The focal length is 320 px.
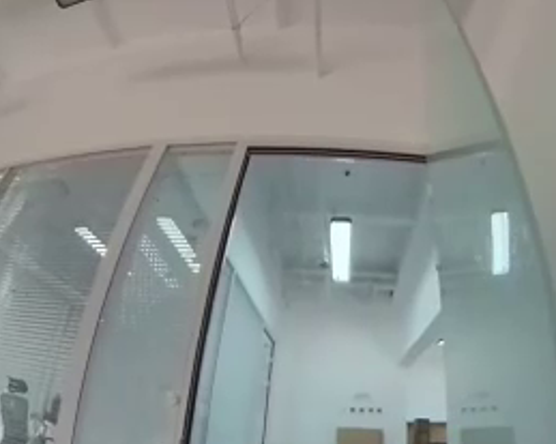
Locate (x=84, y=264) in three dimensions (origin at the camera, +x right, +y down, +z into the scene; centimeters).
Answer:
(-86.9, 15.5, 141.6)

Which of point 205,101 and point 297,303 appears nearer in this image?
point 205,101

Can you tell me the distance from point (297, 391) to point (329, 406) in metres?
0.525

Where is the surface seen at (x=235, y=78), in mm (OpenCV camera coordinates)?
(-287, -907, 2101)

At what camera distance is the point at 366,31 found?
2350 millimetres

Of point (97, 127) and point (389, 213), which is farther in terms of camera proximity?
point (389, 213)

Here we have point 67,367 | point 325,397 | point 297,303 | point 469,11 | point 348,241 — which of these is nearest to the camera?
point 67,367

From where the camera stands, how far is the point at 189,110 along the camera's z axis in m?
1.949

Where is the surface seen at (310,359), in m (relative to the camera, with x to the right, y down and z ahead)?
(0.427, 2.036, 4.533)

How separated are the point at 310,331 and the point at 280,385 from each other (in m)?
0.949

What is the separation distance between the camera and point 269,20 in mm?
2470

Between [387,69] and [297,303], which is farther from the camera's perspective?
[297,303]

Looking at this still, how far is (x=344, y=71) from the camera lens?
2.012 m

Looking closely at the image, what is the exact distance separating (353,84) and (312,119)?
41.3cm

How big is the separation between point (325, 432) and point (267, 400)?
0.960 metres

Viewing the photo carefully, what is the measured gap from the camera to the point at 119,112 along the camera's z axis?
2082mm

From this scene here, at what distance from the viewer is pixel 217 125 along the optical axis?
5.963 feet

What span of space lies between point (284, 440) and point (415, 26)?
4.913m

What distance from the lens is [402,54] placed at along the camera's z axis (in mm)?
2107

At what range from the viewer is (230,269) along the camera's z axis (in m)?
2.849

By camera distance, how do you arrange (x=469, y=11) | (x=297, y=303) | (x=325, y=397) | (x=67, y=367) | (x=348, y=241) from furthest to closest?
(x=297, y=303) → (x=325, y=397) → (x=348, y=241) → (x=469, y=11) → (x=67, y=367)

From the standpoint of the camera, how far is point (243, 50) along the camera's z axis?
2.323 metres

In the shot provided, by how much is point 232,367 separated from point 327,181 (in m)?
2.219
